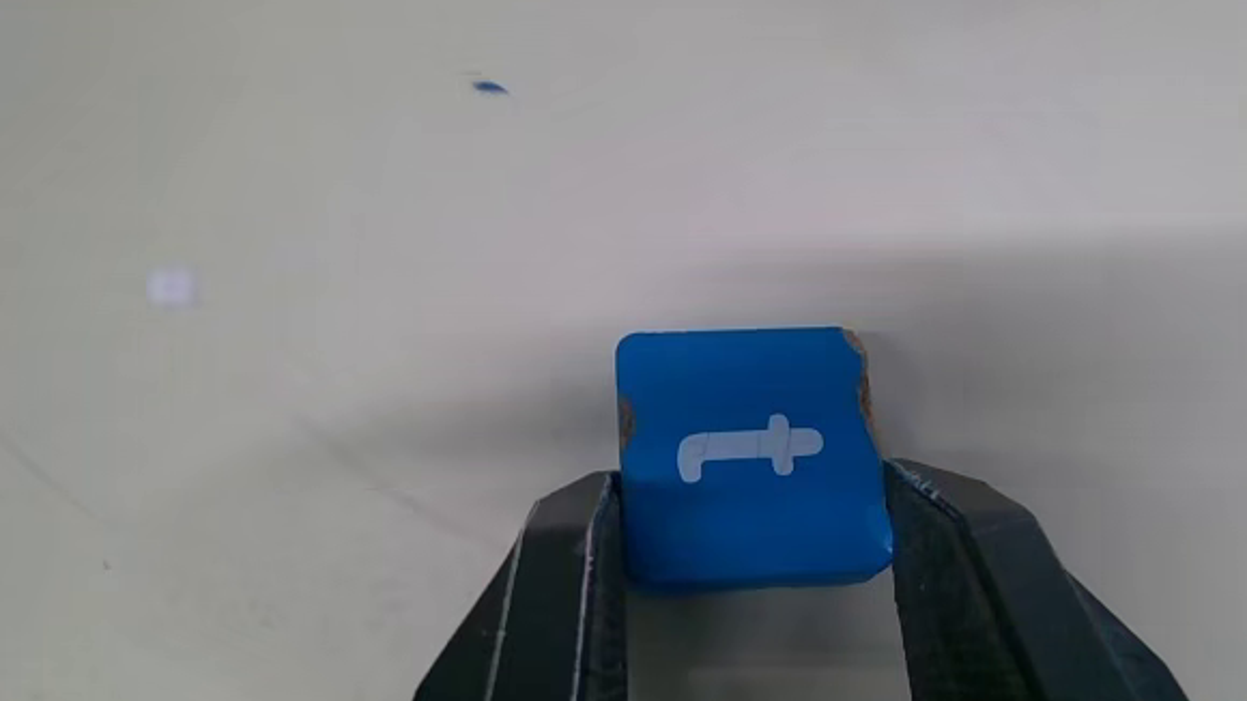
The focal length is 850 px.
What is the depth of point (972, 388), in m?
0.116
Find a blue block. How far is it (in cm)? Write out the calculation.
Pixel: (753, 474)
Opposite edges: (622, 463), (876, 453)
Size in pixels = sqrt((876 - 622)^2 + (463 - 453)^2) = 254 px
Physical size ≈ 2.9 cm
Distance = focal length * physical size / size in pixels = 850 * 2.9 / 254 = 9.7 cm
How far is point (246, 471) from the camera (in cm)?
10.9
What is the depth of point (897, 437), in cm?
11.6
